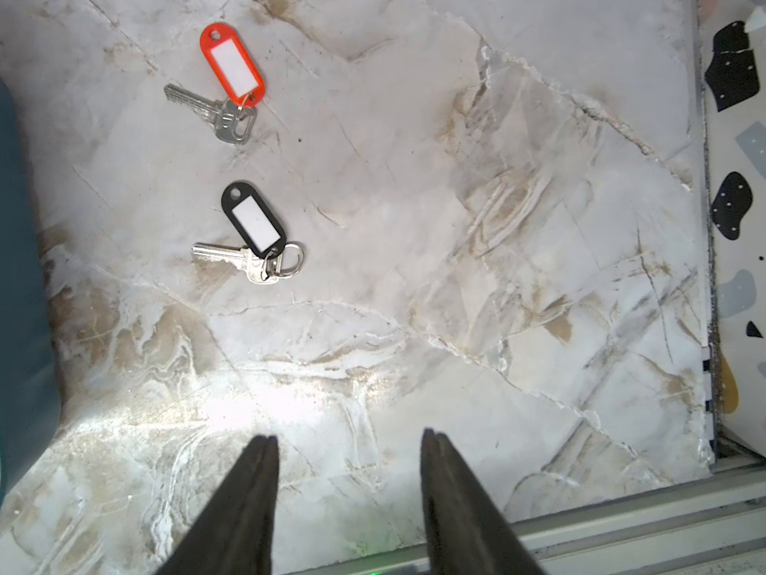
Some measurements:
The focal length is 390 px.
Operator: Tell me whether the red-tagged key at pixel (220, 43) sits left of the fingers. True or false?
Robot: true
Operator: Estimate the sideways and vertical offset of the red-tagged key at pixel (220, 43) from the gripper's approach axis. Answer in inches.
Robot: left by 3.1 in, up by 3.2 in
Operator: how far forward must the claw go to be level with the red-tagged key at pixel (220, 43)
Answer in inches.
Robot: 7.2 in
